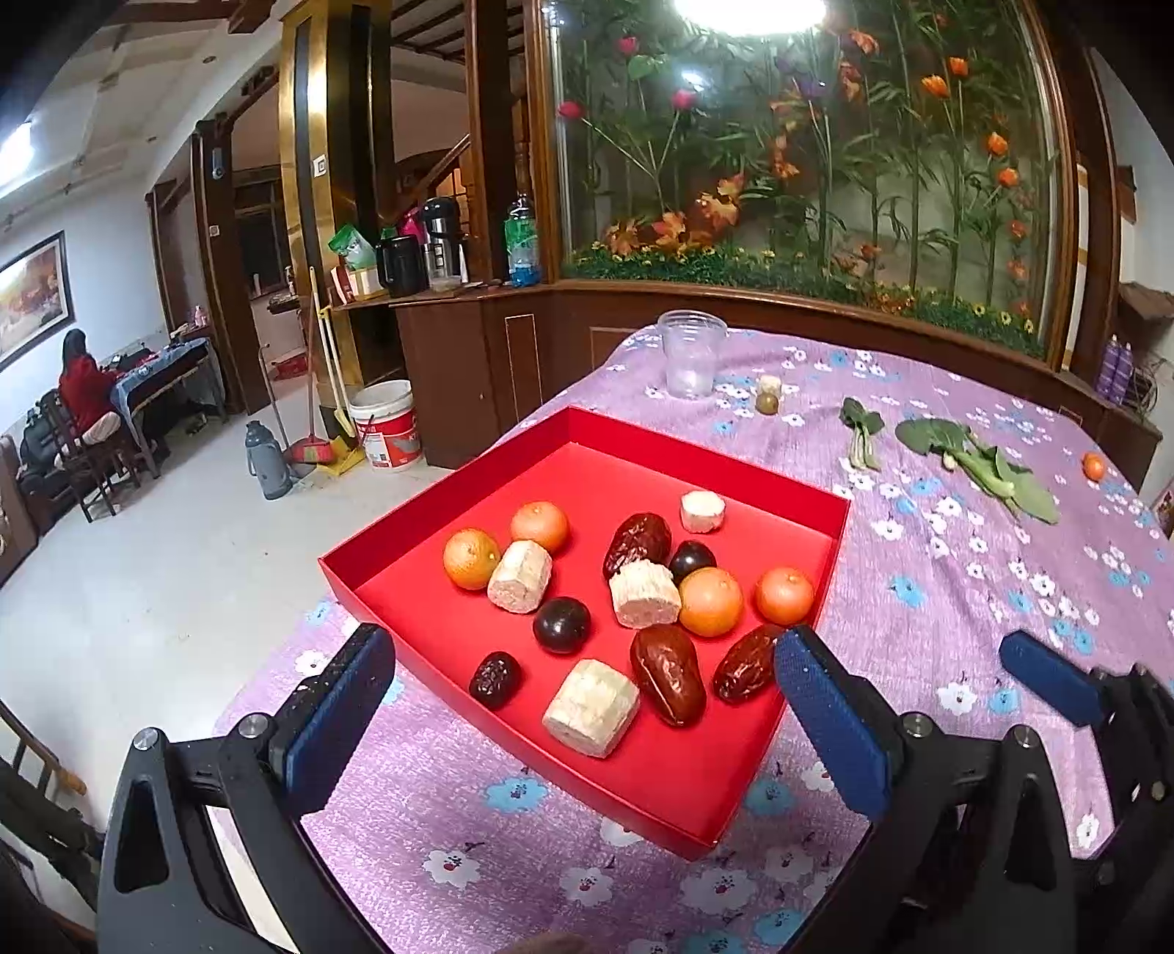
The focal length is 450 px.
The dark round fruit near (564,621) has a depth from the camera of 20.5 cm.
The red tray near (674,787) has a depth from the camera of 15.3 cm.
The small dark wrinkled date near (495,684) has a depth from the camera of 18.1 cm.
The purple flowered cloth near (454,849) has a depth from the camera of 13.2 cm.
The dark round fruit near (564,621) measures 2.6 cm across.
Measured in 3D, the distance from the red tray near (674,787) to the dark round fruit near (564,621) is 9.2 cm.
